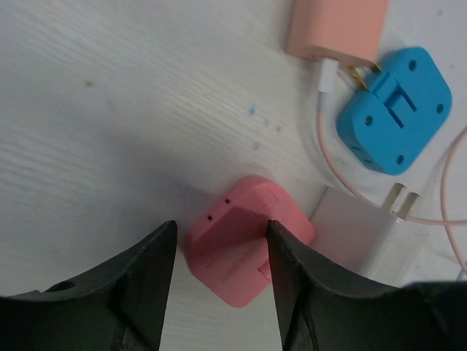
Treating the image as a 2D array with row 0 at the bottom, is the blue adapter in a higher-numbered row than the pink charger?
yes
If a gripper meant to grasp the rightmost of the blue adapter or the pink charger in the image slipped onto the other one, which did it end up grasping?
the pink charger
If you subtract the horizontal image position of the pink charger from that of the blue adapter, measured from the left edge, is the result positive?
yes
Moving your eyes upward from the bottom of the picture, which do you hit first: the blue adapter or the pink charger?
the pink charger
